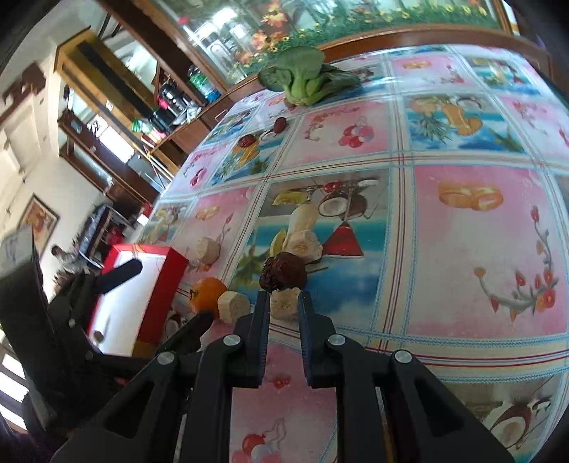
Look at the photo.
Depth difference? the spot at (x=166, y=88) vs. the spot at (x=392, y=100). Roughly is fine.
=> Approximately 41 inches.
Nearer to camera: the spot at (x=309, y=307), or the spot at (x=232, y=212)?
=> The spot at (x=309, y=307) sits closer.
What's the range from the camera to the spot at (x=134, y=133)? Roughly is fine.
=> I'd estimate 60 inches.
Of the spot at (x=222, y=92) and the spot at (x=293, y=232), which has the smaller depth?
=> I'd say the spot at (x=293, y=232).
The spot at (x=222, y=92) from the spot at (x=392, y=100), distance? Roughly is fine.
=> Close to 52 inches.
